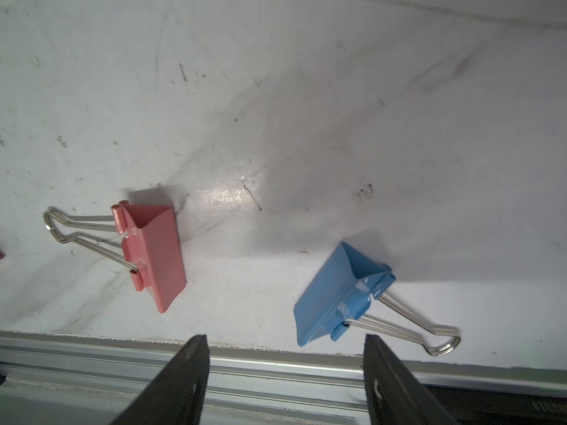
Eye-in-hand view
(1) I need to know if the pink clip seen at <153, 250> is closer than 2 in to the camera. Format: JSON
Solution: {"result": false}
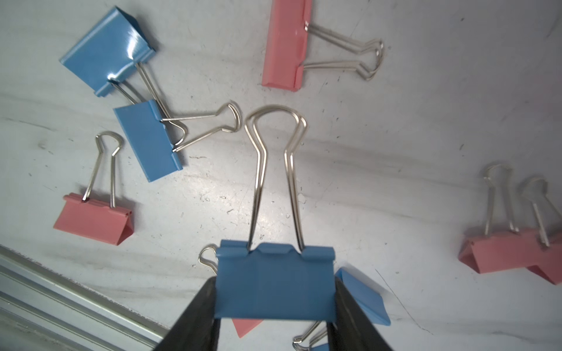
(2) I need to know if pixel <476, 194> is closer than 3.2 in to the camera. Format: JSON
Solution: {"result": false}
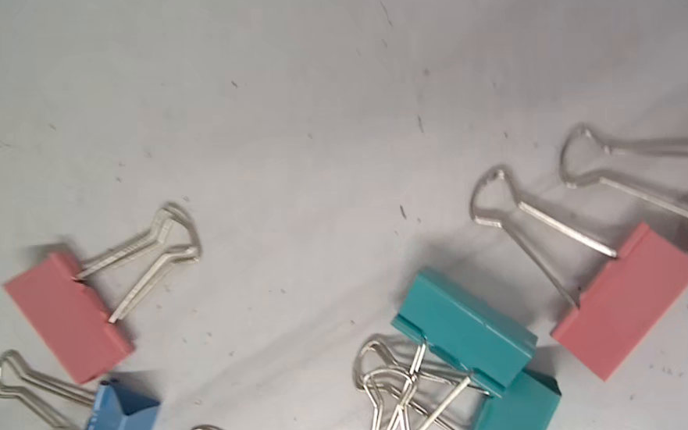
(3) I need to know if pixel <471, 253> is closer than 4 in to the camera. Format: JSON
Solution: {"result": false}
